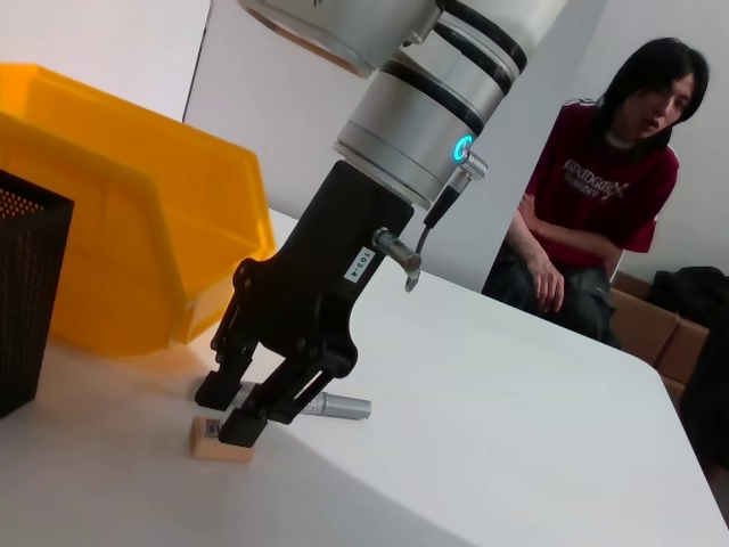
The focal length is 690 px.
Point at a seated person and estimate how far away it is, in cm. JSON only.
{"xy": [604, 194], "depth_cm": 180.8}
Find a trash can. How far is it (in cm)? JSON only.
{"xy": [25, 302], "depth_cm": 31.5}
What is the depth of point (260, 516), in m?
0.335
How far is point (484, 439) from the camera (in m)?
0.479
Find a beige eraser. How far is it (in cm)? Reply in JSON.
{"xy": [222, 440], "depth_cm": 35.7}
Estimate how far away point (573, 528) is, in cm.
41.7
